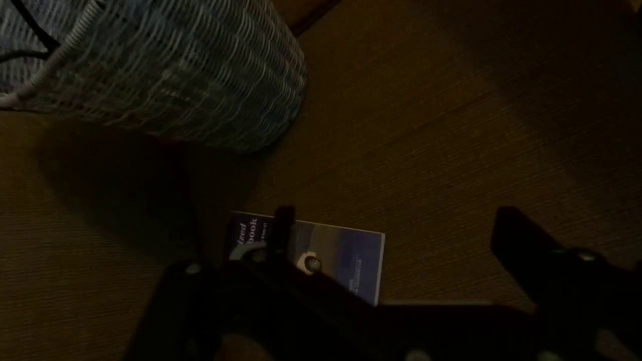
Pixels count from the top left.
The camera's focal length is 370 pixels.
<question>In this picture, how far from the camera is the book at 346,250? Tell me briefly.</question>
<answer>42.8 cm, roughly.</answer>
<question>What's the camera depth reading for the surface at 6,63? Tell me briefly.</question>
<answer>Depth: 36.5 cm.</answer>
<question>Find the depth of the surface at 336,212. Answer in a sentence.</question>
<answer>The camera is 44.9 cm from the surface at 336,212.</answer>
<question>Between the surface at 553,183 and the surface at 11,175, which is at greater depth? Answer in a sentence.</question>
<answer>The surface at 11,175 lies farther out.</answer>
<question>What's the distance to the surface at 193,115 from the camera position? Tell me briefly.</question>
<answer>Somewhere near 39.5 cm.</answer>
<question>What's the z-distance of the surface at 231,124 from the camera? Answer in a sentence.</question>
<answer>Its depth is about 44.0 cm.</answer>
